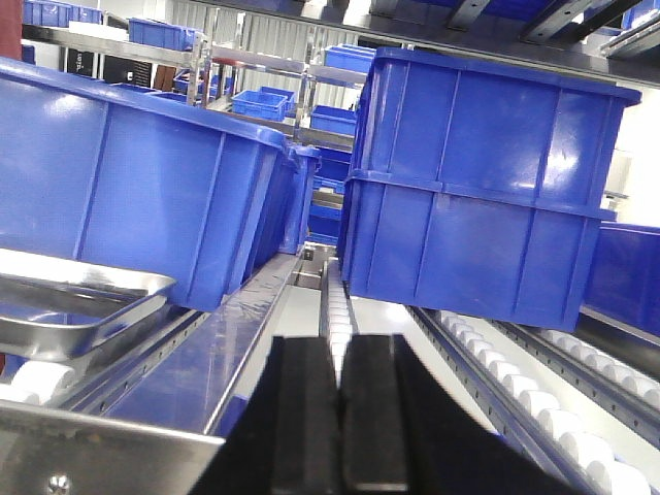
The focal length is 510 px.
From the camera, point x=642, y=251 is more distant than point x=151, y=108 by 32.1 cm.
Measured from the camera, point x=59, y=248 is 44.1 cm away.
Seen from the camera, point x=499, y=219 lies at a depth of 66.6 cm.
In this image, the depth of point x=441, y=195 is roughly 66.3 cm.
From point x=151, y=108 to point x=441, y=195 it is 38.7 cm.
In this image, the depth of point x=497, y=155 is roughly 66.3 cm.
